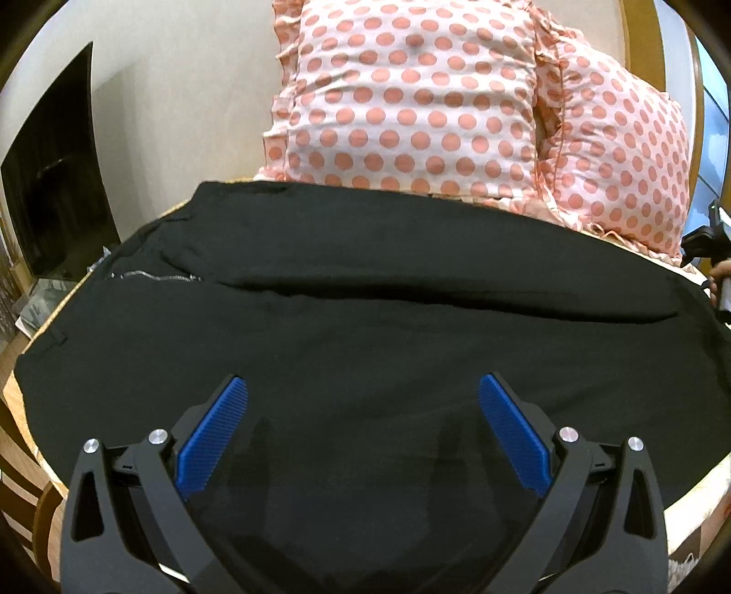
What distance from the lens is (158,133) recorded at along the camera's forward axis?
0.47 metres

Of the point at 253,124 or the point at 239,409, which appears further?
the point at 253,124

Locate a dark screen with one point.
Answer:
(51,182)

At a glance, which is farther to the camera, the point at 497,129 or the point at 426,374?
the point at 497,129

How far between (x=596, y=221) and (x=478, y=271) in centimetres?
35.7

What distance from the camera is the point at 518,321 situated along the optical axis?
0.602ft

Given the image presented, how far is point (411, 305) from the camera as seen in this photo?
0.646 ft

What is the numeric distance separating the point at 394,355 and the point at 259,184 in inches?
14.42

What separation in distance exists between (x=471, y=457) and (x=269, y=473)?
96mm

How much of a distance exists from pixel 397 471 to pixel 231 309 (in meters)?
0.15

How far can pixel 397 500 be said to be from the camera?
0.10 meters

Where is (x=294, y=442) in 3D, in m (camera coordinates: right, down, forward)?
(-0.034, 0.069, 0.120)

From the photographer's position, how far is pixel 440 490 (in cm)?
10.2

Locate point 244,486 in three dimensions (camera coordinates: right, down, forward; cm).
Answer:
(-5.5, 8.6, 9.9)

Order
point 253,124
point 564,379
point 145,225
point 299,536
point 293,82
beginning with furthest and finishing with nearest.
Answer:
point 253,124
point 293,82
point 145,225
point 564,379
point 299,536

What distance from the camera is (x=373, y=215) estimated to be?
0.986 feet

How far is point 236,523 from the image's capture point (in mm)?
84

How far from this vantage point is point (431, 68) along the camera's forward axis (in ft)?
0.99
